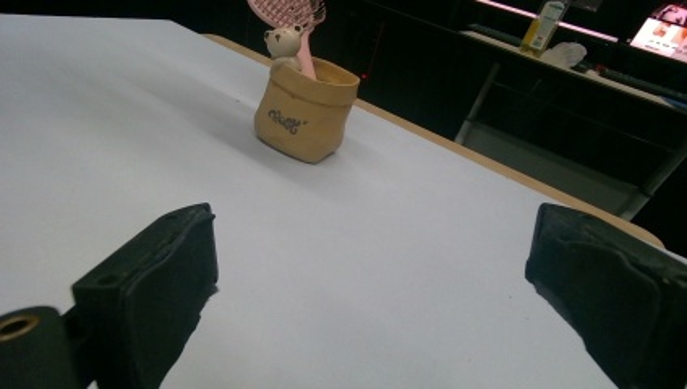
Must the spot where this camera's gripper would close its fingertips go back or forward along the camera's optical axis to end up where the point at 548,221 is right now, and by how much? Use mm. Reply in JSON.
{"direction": "back", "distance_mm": 36}

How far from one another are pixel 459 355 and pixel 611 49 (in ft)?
5.269

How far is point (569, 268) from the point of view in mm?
72

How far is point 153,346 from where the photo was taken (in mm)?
63

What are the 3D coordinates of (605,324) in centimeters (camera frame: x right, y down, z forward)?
(4.9, 2.4, 6.5)

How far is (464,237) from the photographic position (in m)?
0.291

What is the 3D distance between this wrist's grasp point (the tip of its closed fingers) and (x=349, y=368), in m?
0.097

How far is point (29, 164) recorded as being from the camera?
0.226 metres

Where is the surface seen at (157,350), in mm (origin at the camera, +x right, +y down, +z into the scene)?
(-34, 29, 64)

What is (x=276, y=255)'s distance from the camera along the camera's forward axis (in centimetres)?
21.9

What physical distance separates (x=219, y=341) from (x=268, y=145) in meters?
0.204

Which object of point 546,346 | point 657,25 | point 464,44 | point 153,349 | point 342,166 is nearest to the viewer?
point 153,349

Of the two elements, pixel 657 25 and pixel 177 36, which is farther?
pixel 657 25

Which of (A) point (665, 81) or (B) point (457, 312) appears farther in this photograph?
(A) point (665, 81)

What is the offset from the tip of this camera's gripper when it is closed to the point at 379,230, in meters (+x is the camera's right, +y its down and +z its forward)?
(0.019, 0.021, 0.156)

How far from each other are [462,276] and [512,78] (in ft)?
5.210

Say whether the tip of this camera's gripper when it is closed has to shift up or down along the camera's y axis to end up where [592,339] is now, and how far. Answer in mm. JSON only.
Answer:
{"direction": "down", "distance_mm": 22}

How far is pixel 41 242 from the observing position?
18.1 cm

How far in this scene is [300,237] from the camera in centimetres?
23.9

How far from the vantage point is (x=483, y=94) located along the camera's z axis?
1569 mm

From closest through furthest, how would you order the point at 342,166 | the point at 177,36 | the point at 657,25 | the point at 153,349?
the point at 153,349 → the point at 342,166 → the point at 177,36 → the point at 657,25

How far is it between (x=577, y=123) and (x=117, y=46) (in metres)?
1.707

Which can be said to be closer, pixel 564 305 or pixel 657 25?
pixel 564 305

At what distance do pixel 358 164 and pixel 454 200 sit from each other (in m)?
0.099

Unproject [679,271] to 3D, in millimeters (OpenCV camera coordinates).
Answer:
(55, 13, 57)

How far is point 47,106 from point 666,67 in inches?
69.23

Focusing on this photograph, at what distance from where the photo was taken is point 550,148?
5.236ft
